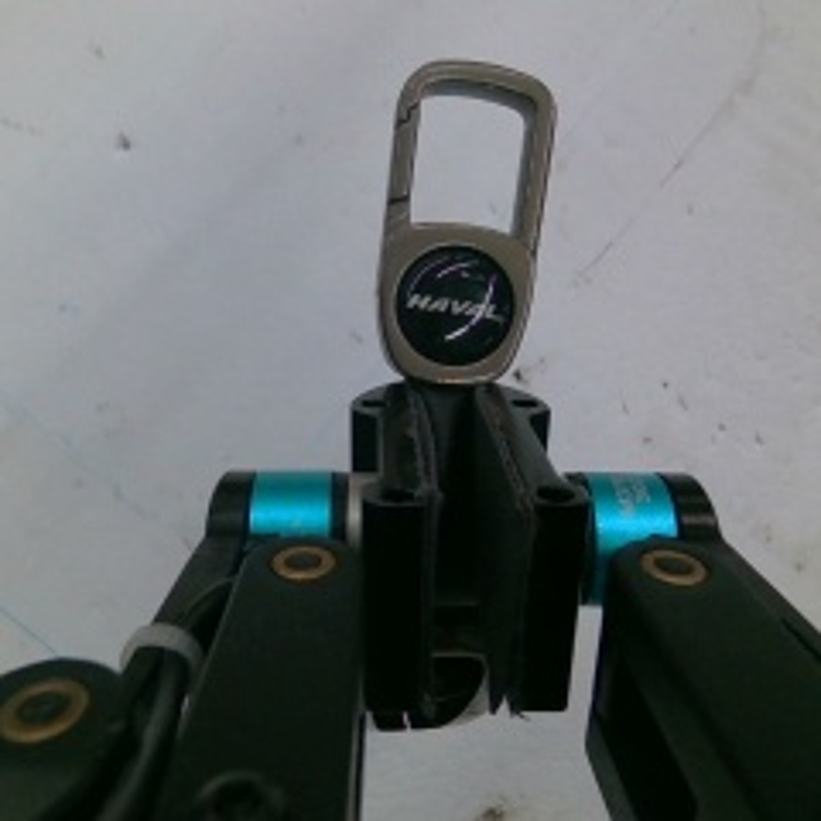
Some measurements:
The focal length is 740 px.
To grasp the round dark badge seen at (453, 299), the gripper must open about 2 cm.
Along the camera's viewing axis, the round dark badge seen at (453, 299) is 12 cm out.
